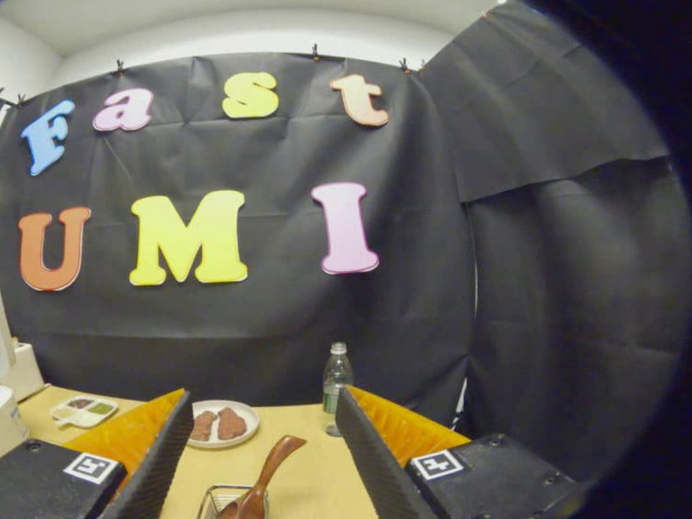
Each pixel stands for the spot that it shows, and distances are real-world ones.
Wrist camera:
<question>Measure the straight-line distance from point x=275, y=255 to point x=412, y=79. Reply in plain English.</question>
<answer>Roughly 102.1 cm in a straight line.</answer>
<question>Please tell me the depth of point x=65, y=269 as seen from the camera. Reply in plain English.</question>
<answer>60.7 cm or so.</answer>
<question>Looking at this photo, what's the depth of point x=275, y=255? Reply in plain English.</question>
<answer>I'd estimate 82.8 cm.</answer>
<question>What's the distance to point x=340, y=294 from the camera position? Reply in plain English.</question>
<answer>Looks like 86.1 cm.</answer>
<question>Report the depth value at point x=412, y=79. Reply in plain English.</question>
<answer>About 99.7 cm.</answer>
<question>Distance of point x=253, y=190 from the lens? Reply in plain English.</question>
<answer>Somewhere near 83.9 cm.</answer>
